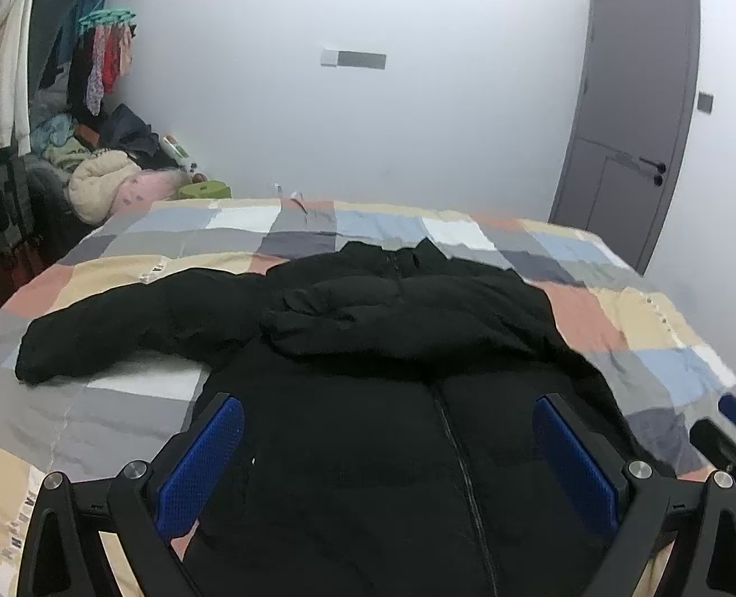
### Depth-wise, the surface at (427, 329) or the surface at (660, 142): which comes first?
the surface at (427, 329)

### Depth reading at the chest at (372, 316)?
43.1 cm

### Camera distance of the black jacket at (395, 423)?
35.2 cm

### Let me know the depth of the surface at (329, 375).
41.9 cm

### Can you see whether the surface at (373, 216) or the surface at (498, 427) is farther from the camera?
the surface at (373, 216)

